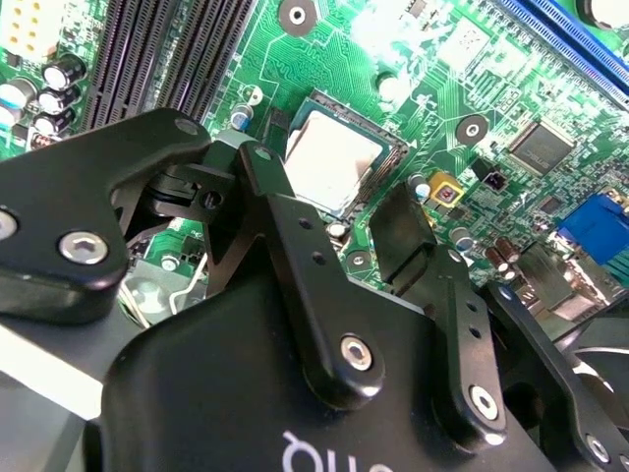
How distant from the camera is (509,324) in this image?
0.119 m

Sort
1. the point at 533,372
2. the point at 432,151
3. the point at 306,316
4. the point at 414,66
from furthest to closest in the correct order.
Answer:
the point at 432,151, the point at 414,66, the point at 533,372, the point at 306,316

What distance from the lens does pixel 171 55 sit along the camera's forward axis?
125 millimetres

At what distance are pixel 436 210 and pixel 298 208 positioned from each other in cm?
9.1

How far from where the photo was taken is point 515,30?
0.124 m

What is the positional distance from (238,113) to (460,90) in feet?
0.256

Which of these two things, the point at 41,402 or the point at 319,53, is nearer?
the point at 319,53

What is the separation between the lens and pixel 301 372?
2.66 inches

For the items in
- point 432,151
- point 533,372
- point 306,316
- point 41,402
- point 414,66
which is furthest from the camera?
point 41,402

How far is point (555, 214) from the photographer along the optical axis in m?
0.171

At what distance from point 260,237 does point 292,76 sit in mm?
67

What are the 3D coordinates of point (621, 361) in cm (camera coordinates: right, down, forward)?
(10.6, 4.3, 13.1)

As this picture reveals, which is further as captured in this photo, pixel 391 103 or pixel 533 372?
pixel 391 103

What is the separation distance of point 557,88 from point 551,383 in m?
0.100

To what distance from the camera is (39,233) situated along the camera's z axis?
2.40 inches

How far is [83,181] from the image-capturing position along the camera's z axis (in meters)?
0.074

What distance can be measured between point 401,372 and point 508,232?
0.410ft

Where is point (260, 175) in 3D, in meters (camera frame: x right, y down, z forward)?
(-0.014, -0.016, 0.105)

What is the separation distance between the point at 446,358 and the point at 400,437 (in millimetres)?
22

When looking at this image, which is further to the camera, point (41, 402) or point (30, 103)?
point (41, 402)

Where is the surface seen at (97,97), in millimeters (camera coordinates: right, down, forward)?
(-71, -45, 128)

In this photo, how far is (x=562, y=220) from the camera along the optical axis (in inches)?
6.80

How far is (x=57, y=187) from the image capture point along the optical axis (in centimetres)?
7.0
